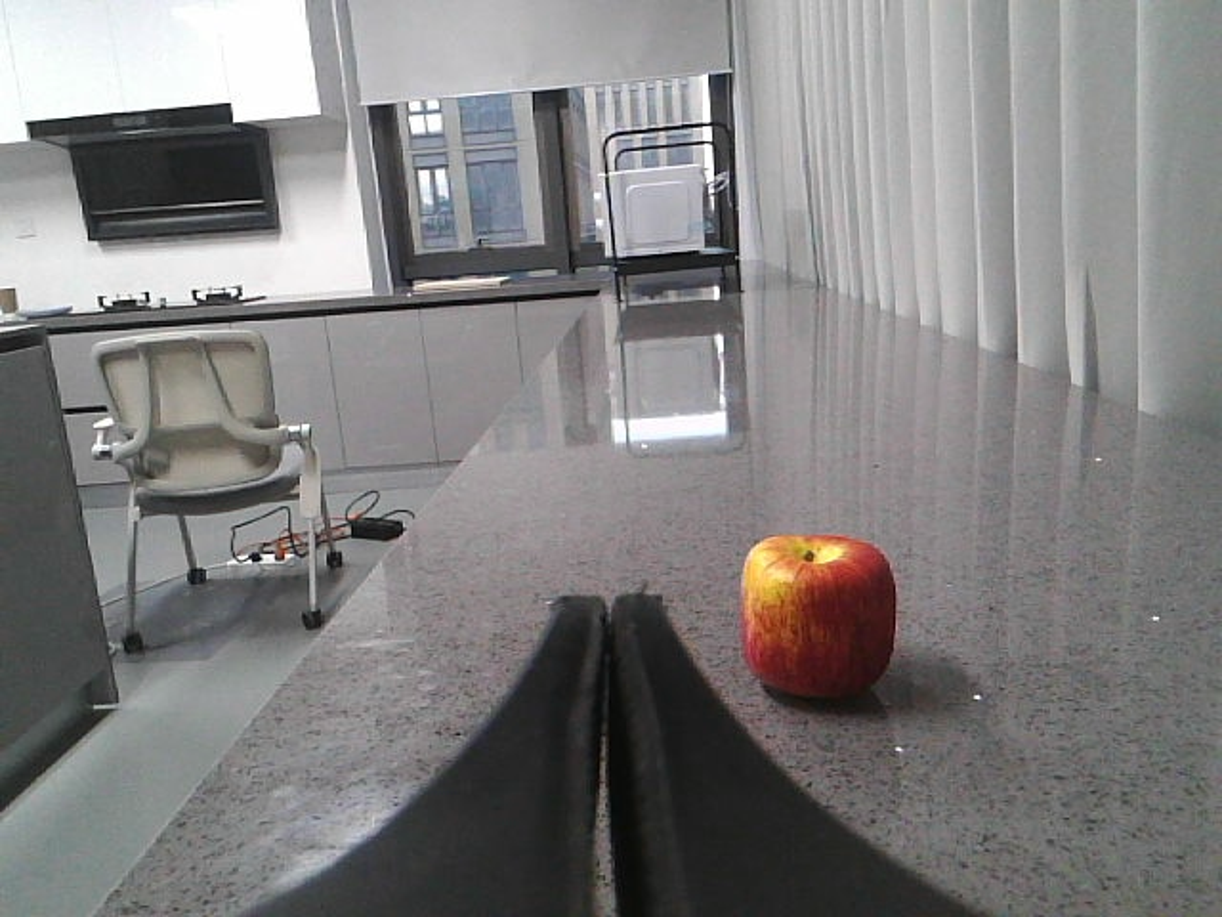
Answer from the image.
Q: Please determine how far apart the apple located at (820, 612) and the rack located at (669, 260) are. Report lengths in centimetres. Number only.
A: 224.8
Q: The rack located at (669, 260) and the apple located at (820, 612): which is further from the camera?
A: rack
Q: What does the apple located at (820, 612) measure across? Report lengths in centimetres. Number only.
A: 6.3
